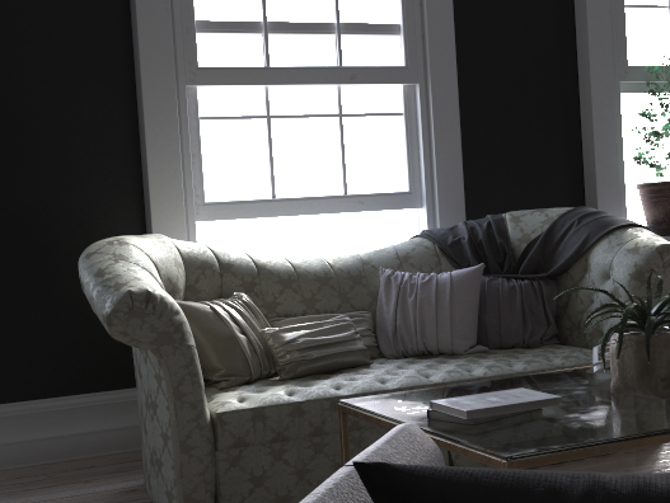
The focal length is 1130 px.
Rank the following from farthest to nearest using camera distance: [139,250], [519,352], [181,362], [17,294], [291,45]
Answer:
[291,45] > [17,294] > [519,352] > [139,250] > [181,362]

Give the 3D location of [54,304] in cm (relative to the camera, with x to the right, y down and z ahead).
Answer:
(-143, 27, 587)

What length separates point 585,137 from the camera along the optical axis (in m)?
7.00

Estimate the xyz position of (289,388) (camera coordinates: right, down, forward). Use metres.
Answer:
(-0.19, 0.58, 4.79)

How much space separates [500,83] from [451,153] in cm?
62

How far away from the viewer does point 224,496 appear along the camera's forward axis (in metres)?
4.50

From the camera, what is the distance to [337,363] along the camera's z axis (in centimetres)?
517

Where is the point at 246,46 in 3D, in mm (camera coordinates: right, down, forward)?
(-477, -1110, 6148)

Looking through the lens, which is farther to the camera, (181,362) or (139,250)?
(139,250)

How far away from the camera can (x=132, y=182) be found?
6.01 m

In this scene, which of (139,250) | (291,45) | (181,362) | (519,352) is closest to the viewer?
(181,362)

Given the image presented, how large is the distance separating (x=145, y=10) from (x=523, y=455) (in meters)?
3.92

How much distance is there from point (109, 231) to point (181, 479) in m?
1.92

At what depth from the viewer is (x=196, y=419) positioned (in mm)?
4439

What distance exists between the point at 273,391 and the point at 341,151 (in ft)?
6.74

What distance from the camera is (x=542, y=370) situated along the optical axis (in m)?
5.03

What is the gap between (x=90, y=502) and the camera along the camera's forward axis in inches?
194

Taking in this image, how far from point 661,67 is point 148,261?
12.5ft

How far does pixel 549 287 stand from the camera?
18.6 feet

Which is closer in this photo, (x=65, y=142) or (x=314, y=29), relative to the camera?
(x=65, y=142)

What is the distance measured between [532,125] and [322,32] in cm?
148

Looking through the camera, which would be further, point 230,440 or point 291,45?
point 291,45

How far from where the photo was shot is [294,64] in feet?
20.5
